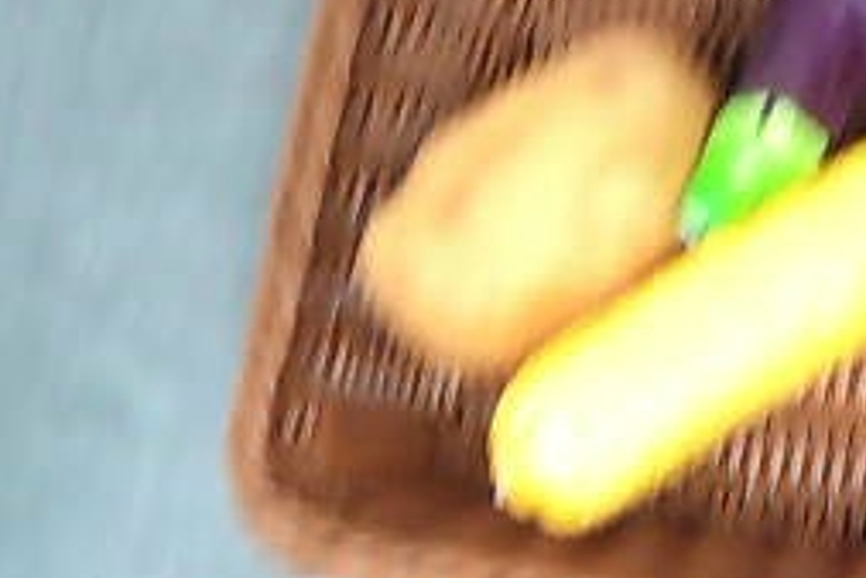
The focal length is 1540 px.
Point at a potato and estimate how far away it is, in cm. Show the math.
Location: (539, 200)
Opposite edges: (381, 313), (708, 82)
Span in the image = √((708 - 381)² + (313 - 82)²) = 400 px
Real span ≈ 9.0 cm
Distance = focal length · real span / span in the image = 1540 · 9.0 / 400 = 34.6 cm
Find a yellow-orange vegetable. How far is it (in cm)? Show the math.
Location: (819, 275)
Opposite edges: (702, 243), (799, 388)
Span in the image = √((799 - 702)² + (388 - 243)²) = 174 px
Real span ≈ 3.9 cm
Distance = focal length · real span / span in the image = 1540 · 3.9 / 174 = 34.5 cm
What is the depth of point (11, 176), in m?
0.47
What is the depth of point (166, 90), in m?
0.45
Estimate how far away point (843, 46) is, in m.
0.33
